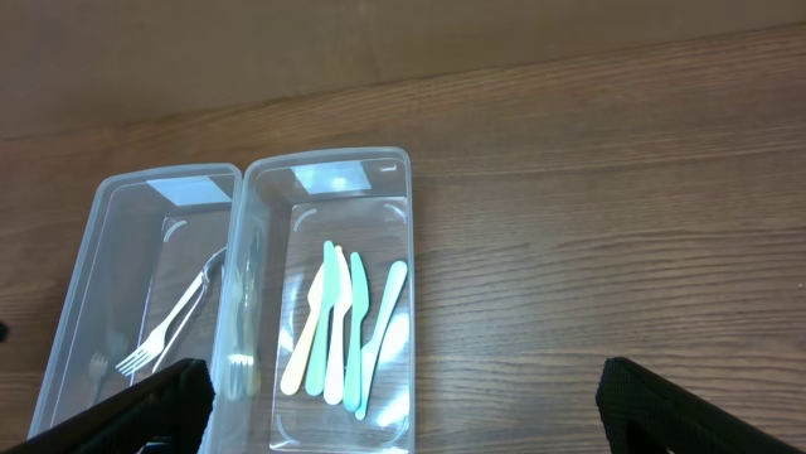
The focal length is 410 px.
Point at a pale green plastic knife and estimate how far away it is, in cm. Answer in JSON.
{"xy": [317, 363], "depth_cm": 45.3}
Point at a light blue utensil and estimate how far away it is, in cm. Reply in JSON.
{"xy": [398, 270], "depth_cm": 47.6}
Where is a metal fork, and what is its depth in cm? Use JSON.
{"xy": [153, 347], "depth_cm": 49.7}
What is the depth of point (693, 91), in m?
0.508
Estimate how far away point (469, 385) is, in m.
0.427
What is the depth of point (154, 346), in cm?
49.8
